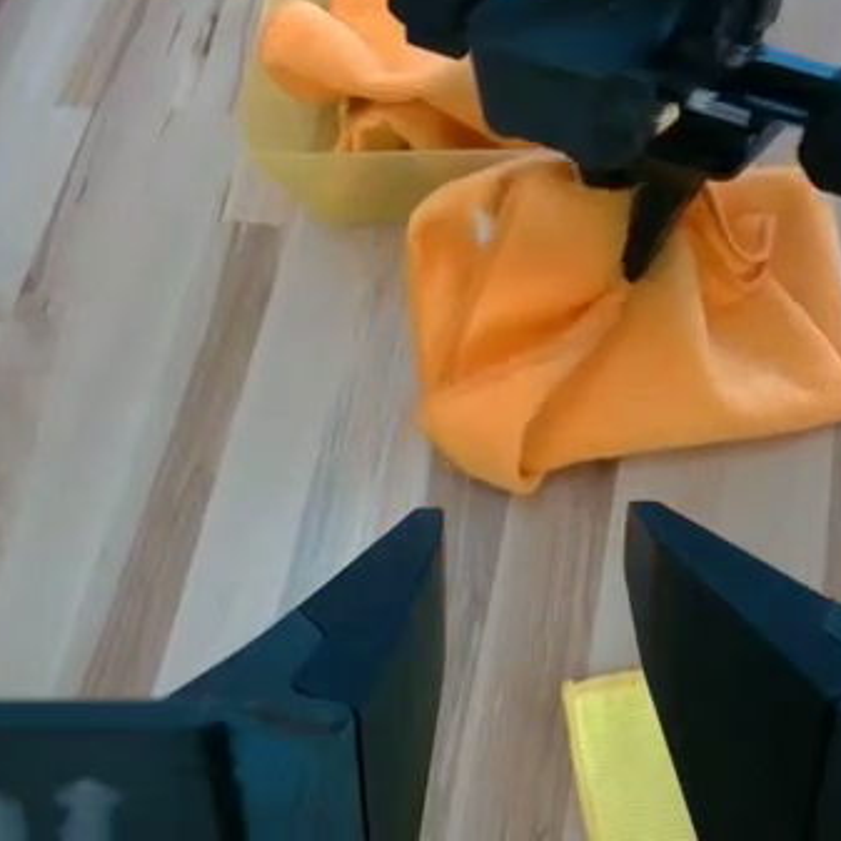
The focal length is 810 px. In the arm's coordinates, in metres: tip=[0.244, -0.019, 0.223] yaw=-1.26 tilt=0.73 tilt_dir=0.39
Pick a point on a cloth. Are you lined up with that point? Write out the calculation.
Cloth: pixel (625, 742)
Spot straight below the gripper: (526, 658)
Offset right in the picture ≈ 0.036 m
Offset up in the picture ≈ -0.032 m
Picture right, in the arm's axes = (cos(yaw), sin(yaw)) = (cos(-1.26), sin(-1.26)) = (0.306, -0.952)
Picture up, in the arm's axes = (-sin(yaw), cos(yaw)) = (0.952, 0.306)
Move = offset right × picture right + offset up × picture up = 0.036 × (0.306, -0.952) + (-0.032) × (0.952, 0.306) = (-0.019, -0.044) m
Goal = tip + move = (0.244, -0.019) + (-0.019, -0.044) = (0.225, -0.063) m
Distance to move = √((-0.019)² + (-0.044)²) = 0.048 m
Lined up (within 0.02 m)? 0.048 ≥ 0.02, so no
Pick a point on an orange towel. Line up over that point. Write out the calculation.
Orange towel: pixel (340, 58)
Spot straight below the gripper: (526, 658)
Offset right in the picture ≈ -0.069 m
Offset up in the picture ≈ 0.235 m
Picture right, in the arm's axes = (cos(yaw), sin(yaw)) = (cos(-1.26), sin(-1.26)) = (0.306, -0.952)
Picture up, in the arm's axes = (-sin(yaw), cos(yaw)) = (0.952, 0.306)
Move = offset right × picture right + offset up × picture up = -0.069 × (0.306, -0.952) + 0.235 × (0.952, 0.306) = (0.203, 0.138) m
Goal = tip + move = (0.244, -0.019) + (0.203, 0.138) = (0.447, 0.119) m
Distance to move = √(0.203² + 0.138²) = 0.245 m
Already lined up (within 0.02 m)? 0.245 ≥ 0.02, so no
